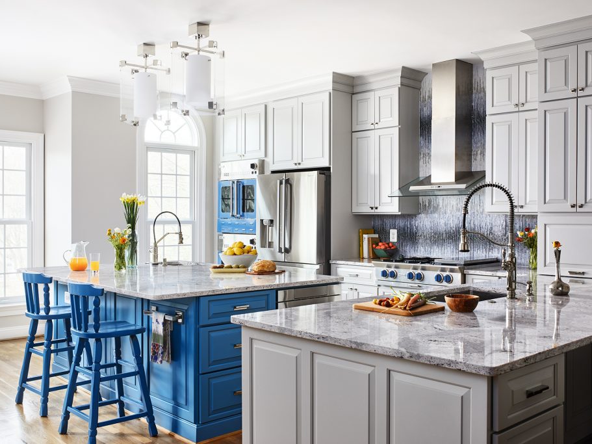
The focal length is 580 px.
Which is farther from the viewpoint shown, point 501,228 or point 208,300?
point 501,228

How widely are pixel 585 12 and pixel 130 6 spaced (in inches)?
123

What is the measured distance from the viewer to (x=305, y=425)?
2.21 m

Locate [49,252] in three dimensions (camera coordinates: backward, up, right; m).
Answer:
(-6.61, -0.35, -2.78)

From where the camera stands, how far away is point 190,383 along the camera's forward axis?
134 inches

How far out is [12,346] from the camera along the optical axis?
19.9 ft

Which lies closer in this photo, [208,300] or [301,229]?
[208,300]

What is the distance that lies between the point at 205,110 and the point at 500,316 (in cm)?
270

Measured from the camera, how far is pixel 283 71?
19.0ft

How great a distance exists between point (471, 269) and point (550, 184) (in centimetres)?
94

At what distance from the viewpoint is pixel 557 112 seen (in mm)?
4231

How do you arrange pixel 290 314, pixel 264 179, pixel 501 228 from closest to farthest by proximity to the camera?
pixel 290 314, pixel 501 228, pixel 264 179

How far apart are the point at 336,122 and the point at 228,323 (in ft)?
9.76

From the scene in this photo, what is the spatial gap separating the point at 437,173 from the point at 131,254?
111 inches

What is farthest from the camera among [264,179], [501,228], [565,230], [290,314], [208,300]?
[264,179]

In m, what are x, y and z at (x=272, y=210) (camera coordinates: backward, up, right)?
(-6.26, 0.13, -0.25)

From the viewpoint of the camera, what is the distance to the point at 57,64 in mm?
5622

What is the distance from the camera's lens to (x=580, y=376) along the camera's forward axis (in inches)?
121

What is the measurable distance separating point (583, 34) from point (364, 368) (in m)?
3.32

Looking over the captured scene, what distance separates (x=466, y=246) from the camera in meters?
2.71

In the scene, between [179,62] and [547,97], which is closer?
[547,97]

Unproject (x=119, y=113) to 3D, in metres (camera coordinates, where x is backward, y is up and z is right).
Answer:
(-6.59, 1.23, -2.00)

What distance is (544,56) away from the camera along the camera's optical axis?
4314 millimetres
